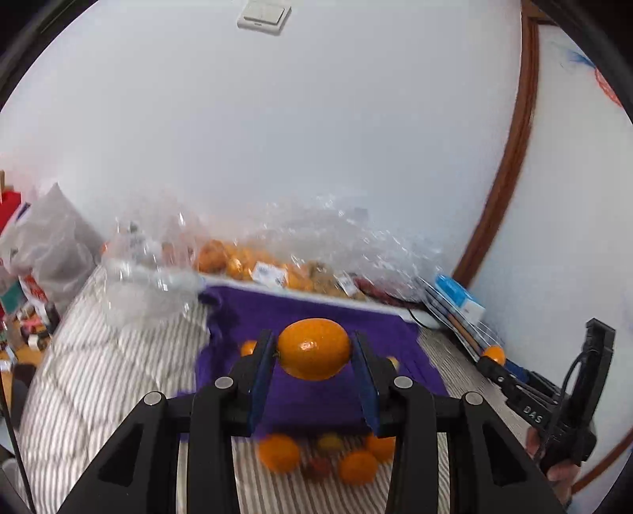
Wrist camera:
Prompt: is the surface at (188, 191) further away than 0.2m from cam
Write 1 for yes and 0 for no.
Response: 1

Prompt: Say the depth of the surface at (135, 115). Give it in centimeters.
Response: 29.6cm

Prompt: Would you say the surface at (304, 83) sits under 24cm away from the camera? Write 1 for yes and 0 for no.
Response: 0

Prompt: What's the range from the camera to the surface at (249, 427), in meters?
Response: 0.065m

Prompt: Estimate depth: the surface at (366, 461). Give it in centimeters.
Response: 18.4cm

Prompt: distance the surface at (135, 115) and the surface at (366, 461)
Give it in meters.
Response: 0.639m

